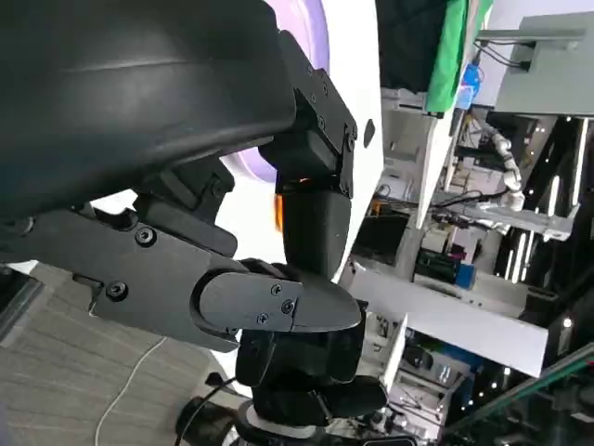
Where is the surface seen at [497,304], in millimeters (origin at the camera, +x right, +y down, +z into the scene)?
(2429, 992, 4498)

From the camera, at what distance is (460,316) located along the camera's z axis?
3154 millimetres

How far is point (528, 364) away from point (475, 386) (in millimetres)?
1629

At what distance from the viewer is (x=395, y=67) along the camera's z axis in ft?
3.32

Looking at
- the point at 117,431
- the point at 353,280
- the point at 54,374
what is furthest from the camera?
the point at 353,280

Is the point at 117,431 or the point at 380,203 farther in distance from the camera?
the point at 380,203

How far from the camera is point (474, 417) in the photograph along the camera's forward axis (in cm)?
418.7

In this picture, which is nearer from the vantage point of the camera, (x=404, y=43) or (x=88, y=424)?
(x=404, y=43)

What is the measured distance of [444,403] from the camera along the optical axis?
438.4 centimetres

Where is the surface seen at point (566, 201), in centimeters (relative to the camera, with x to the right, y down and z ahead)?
(304.1, -26.9, 415.4)

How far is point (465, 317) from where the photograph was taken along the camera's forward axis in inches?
123.61

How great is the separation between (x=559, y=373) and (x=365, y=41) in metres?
4.20

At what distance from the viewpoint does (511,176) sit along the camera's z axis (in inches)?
89.10

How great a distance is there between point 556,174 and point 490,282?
4.926 ft

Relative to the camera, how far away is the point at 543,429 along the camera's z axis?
373.8 centimetres

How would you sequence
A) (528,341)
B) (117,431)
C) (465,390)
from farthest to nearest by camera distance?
1. (465,390)
2. (528,341)
3. (117,431)

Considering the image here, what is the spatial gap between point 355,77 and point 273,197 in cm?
29.1

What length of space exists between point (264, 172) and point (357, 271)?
3287 mm

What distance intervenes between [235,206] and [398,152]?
1.24m

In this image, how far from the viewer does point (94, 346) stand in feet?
3.90

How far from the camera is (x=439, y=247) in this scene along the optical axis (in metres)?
4.77

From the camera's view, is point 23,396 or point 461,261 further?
point 461,261

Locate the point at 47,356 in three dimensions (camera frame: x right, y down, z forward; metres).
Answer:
(-0.737, 0.384, 1.048)
